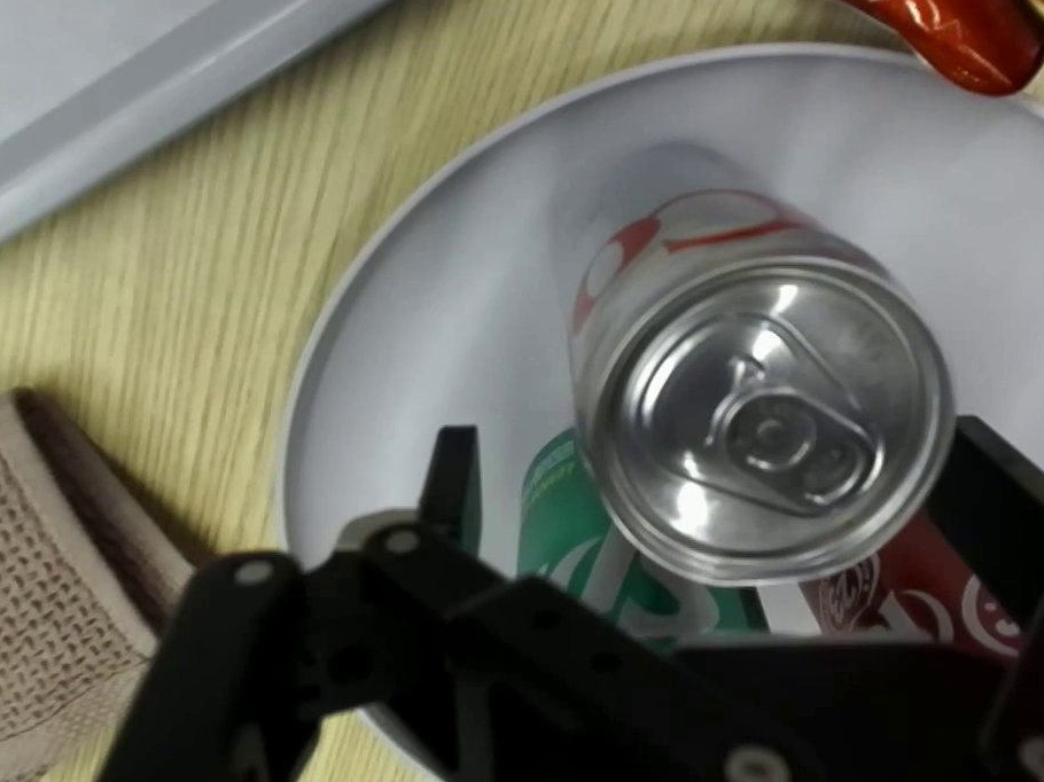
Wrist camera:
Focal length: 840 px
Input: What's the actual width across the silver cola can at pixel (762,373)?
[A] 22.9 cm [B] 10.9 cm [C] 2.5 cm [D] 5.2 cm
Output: D
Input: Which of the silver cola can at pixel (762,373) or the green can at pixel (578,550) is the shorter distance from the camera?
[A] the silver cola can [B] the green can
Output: A
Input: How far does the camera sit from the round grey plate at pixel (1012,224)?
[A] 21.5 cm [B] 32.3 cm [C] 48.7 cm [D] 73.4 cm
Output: A
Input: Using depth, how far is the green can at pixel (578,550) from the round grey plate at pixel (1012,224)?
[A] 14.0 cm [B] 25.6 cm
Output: A
